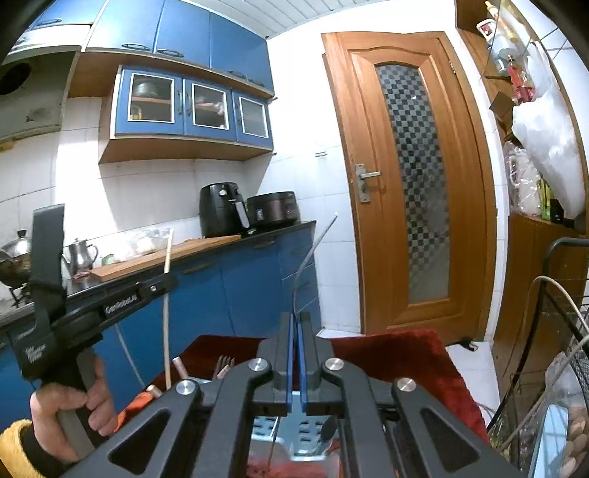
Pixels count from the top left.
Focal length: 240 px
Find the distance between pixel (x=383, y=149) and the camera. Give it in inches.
approximately 39.1 in

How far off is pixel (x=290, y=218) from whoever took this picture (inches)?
approximately 56.0 in

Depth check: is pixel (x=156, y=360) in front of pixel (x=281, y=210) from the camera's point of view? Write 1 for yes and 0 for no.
1

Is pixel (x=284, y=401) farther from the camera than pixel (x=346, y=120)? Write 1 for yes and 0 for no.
0

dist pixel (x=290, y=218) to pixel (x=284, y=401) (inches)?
approximately 54.1 in

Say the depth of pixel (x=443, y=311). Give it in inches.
approximately 41.7 in

